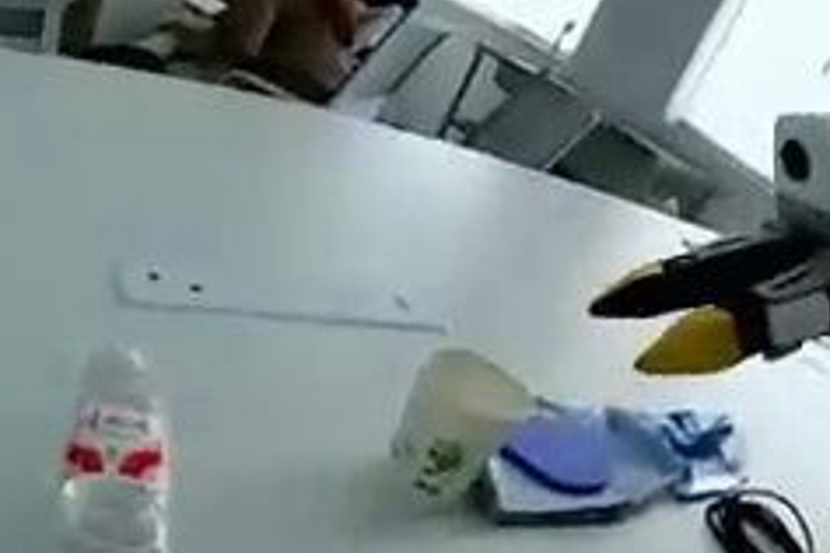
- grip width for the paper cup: 9 cm
